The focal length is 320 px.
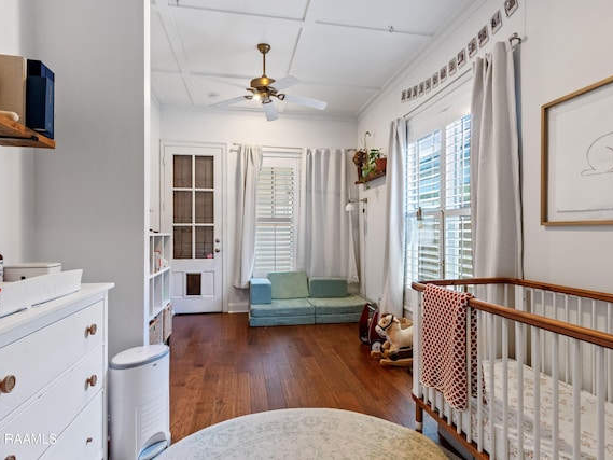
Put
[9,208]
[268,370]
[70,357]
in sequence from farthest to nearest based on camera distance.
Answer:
[268,370] > [9,208] > [70,357]

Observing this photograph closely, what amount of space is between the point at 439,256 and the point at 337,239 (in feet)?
6.12

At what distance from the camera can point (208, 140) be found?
14.7 ft

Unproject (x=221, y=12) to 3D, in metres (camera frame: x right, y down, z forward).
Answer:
(-0.66, -1.70, 2.52)

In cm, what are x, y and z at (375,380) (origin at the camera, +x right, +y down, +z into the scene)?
(54, 117, 252)

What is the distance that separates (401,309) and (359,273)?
133 centimetres

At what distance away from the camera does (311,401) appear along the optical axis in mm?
2203

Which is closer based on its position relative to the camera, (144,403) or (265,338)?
(144,403)

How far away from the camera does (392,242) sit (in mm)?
3417

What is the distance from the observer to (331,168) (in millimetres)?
4645

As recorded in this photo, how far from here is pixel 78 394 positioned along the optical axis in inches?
50.6

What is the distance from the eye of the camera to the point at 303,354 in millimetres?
3033

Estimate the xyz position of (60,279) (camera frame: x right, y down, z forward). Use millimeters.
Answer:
(-950, 192, 1250)

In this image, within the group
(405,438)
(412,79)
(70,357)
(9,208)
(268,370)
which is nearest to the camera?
(70,357)

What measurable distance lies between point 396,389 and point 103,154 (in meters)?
2.44

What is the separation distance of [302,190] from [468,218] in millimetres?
2528

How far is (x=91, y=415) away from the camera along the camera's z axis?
4.56 feet

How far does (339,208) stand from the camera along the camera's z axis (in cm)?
463

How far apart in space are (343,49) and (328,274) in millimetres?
2790

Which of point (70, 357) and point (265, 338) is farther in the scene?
point (265, 338)

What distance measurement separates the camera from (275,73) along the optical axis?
3.53 metres

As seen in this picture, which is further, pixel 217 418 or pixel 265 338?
pixel 265 338

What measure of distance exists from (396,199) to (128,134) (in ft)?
8.33
